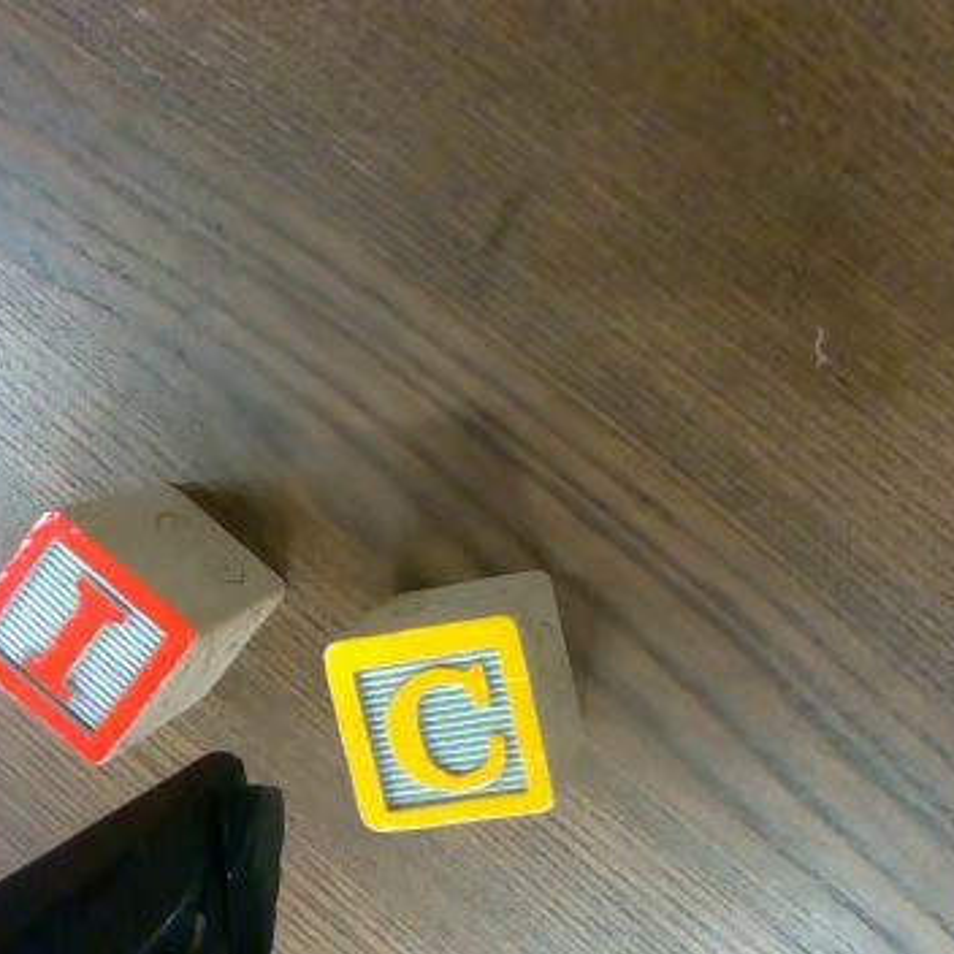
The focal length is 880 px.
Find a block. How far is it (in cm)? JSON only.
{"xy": [134, 597], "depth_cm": 13.1}
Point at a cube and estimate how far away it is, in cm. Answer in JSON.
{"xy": [451, 687], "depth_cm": 12.4}
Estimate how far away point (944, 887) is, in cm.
15.2
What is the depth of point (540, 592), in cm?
14.6
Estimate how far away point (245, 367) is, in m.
0.155
